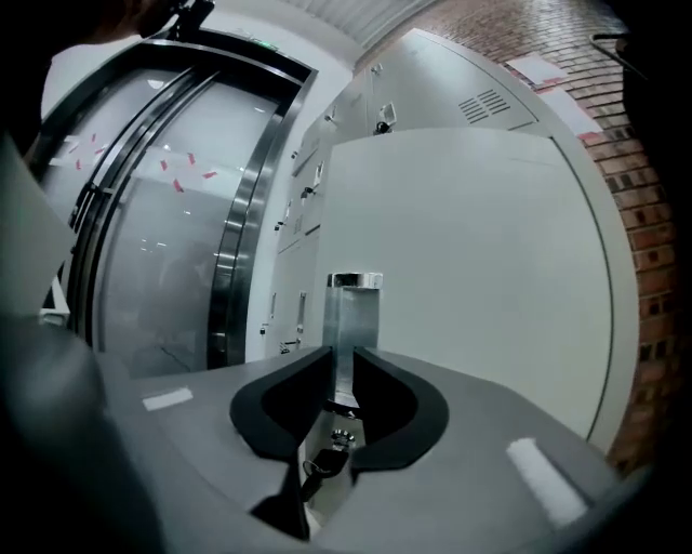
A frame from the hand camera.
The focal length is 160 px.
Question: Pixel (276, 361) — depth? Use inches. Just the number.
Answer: 3.3

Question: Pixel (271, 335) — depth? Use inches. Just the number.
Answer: 23.0

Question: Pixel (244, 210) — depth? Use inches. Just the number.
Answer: 31.9

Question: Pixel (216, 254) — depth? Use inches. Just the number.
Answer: 28.2

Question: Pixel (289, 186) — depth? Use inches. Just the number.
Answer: 31.2

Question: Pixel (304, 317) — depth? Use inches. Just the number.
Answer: 15.8

